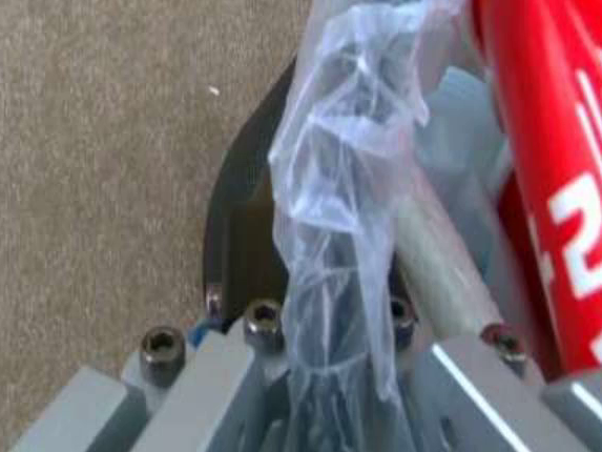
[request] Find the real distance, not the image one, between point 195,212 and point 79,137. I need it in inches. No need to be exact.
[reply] 4
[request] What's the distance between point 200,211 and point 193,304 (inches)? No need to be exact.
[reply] 2
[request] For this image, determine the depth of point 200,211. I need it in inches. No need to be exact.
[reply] 15
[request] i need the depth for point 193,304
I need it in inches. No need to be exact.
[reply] 15
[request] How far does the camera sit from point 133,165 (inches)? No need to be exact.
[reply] 15
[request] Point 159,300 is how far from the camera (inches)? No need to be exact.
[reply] 14
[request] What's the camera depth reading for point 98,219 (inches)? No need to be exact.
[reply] 14
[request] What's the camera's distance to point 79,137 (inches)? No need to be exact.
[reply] 14
